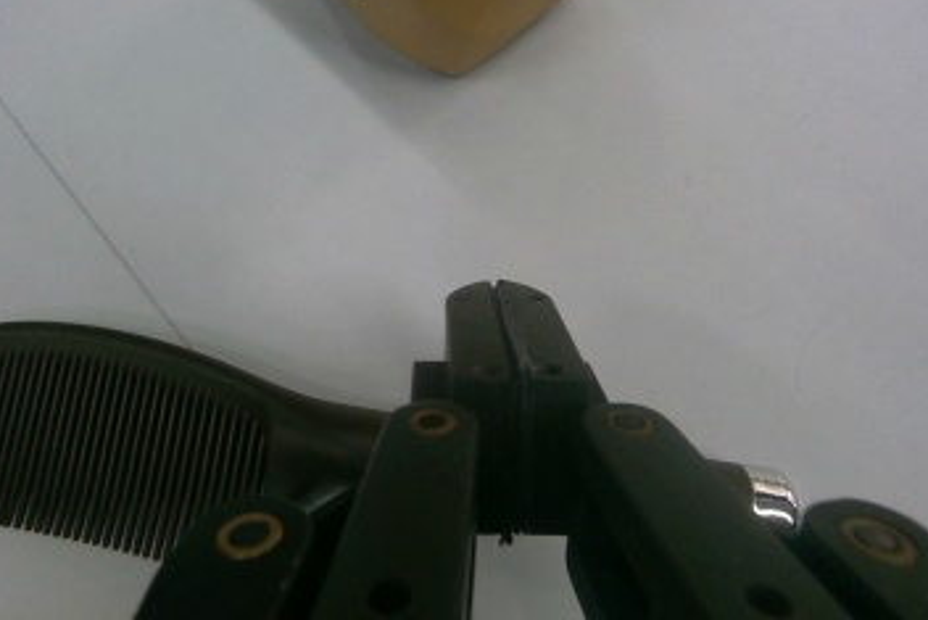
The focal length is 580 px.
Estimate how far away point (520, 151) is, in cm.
15.8
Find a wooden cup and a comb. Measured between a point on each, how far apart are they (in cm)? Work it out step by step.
Wooden cup: at (457, 22), depth ≈ 13.8 cm
Comb: at (83, 436), depth ≈ 14.1 cm
Offset across the image ≈ 13.7 cm
Depth offset = 14.1 − 13.8 = 0.3 cm
Total distance = √(offset across the image² + depth offset²) = √(13.7² + 0.3²) = 13.7 cm
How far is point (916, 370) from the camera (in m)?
0.142
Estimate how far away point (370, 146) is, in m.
0.160
